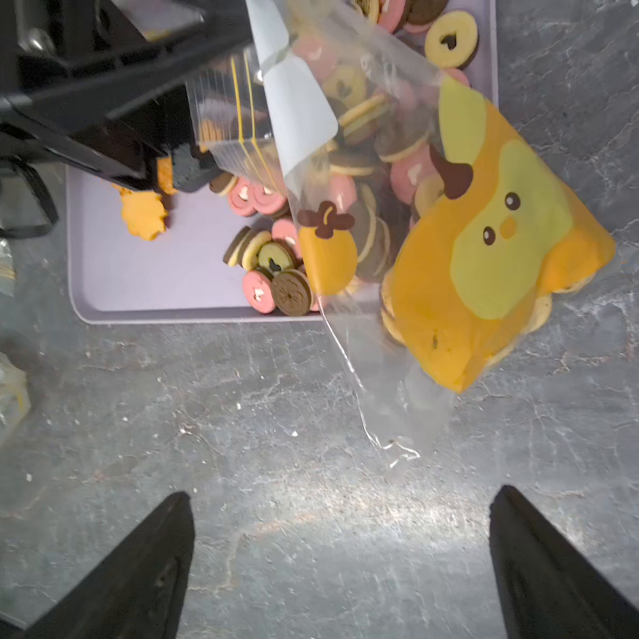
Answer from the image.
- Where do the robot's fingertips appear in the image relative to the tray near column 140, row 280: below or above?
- below
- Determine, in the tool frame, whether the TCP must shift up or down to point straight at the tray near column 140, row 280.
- down
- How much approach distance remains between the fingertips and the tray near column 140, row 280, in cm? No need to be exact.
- 24 cm
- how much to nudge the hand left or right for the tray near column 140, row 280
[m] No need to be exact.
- left: 0.18 m
